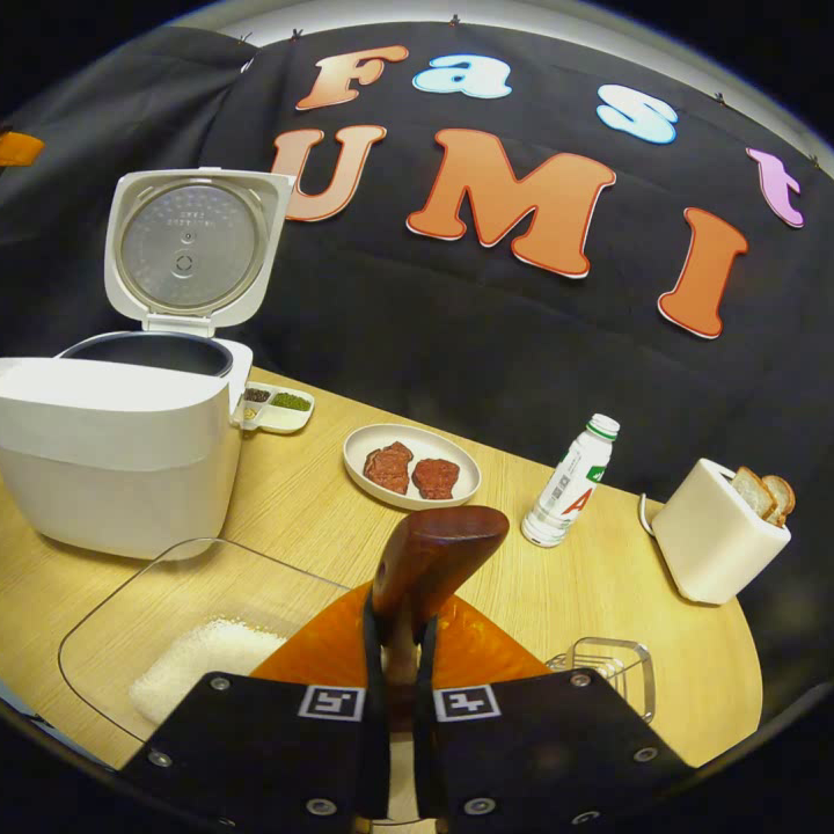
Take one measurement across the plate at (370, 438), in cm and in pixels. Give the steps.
Actual span: about 20.7 cm
Edges: (344, 446), (476, 490)
Apparent span = sqrt((476 - 344)^2 + (490 - 446)^2) = 139 px
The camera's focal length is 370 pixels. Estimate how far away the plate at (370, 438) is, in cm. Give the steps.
Distance = focal length * actual span / apparent span = 370 * 20.7 / 139 = 55.1 cm
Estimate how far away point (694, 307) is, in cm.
50.2
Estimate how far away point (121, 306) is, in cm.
35.3
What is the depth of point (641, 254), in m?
0.505
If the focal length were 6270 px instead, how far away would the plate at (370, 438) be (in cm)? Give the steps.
Distance = focal length * actual span / apparent span = 6270 * 20.7 / 139 = 933.7 cm
